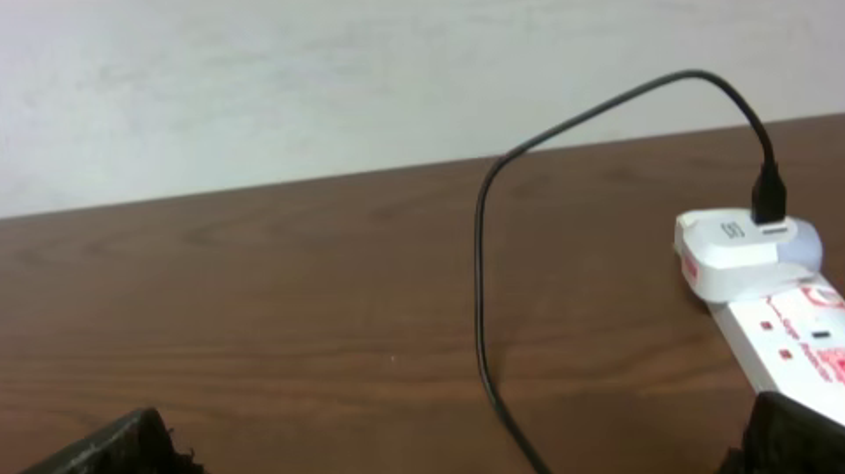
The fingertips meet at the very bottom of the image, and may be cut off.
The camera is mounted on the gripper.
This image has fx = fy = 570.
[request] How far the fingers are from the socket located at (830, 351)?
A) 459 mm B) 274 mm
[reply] B
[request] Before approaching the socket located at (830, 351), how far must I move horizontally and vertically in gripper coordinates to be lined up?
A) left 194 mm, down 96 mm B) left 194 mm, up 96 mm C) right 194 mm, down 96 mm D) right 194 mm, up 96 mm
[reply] C
